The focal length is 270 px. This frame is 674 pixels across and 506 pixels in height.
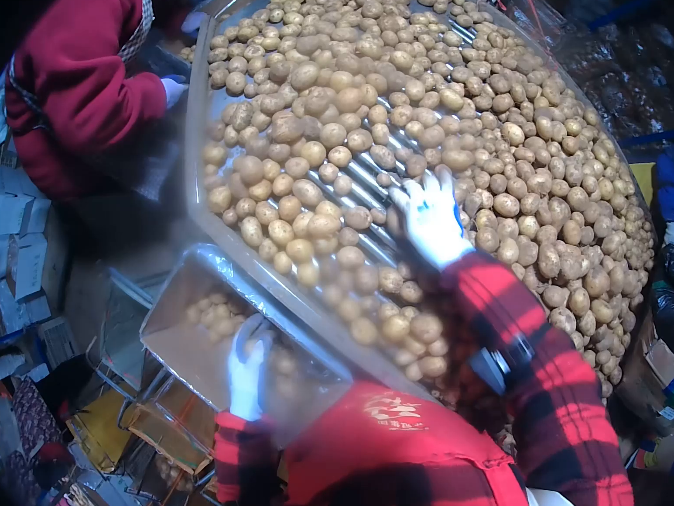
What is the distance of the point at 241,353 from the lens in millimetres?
374

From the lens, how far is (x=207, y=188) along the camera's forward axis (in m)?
0.445

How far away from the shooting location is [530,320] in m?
0.251

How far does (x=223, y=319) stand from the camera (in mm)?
677

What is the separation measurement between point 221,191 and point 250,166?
75mm

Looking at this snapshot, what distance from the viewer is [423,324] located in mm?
416

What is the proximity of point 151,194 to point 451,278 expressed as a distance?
79.3 cm

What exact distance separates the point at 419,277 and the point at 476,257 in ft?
0.460

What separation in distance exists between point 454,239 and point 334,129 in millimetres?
275

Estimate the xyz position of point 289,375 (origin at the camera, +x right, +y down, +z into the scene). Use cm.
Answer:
(-13.1, 32.1, 65.3)

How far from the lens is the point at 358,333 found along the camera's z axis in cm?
43.8

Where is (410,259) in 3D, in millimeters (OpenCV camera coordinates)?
(126, 10, 455)

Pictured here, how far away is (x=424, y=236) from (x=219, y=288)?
55.5 centimetres

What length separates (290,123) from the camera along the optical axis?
16.19 inches

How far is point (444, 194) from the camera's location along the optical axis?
0.381 meters

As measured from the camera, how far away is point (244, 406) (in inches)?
12.93

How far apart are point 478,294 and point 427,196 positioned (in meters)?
0.169

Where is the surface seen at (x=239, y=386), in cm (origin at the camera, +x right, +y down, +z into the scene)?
(-14.7, 19.1, 34.1)
